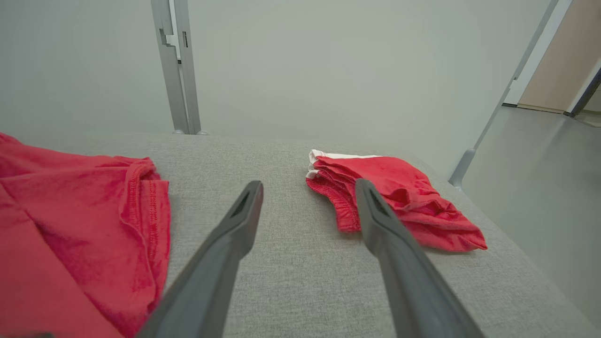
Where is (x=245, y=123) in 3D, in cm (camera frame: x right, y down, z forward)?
(-16.3, -13.5, 69.8)

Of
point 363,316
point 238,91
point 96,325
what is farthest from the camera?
point 238,91

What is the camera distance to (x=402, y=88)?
2.285ft

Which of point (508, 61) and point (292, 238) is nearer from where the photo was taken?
point (292, 238)

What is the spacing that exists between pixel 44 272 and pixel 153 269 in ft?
0.22

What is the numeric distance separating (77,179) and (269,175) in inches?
7.67

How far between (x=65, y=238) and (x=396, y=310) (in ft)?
0.78

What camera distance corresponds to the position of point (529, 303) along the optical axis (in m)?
0.20

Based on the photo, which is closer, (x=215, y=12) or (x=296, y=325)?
(x=296, y=325)

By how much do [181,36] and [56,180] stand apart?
0.50m

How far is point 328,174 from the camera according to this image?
265 millimetres

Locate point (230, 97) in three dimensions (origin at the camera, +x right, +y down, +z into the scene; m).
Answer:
(-0.197, -0.199, 0.653)

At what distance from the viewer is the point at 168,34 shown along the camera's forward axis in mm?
552

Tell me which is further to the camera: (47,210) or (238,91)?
(238,91)

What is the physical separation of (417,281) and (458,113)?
890 millimetres

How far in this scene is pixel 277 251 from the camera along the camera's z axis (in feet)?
0.69

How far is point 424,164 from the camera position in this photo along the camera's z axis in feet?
1.42

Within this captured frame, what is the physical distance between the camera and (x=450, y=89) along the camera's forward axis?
71.6cm

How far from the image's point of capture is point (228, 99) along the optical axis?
0.66m

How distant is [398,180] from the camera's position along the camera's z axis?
0.31 meters

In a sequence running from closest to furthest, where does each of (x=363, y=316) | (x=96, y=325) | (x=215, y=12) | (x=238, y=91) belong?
(x=96, y=325), (x=363, y=316), (x=215, y=12), (x=238, y=91)

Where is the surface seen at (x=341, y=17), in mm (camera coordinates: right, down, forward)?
(104, -381, 579)

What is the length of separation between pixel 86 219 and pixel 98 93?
23.36 inches
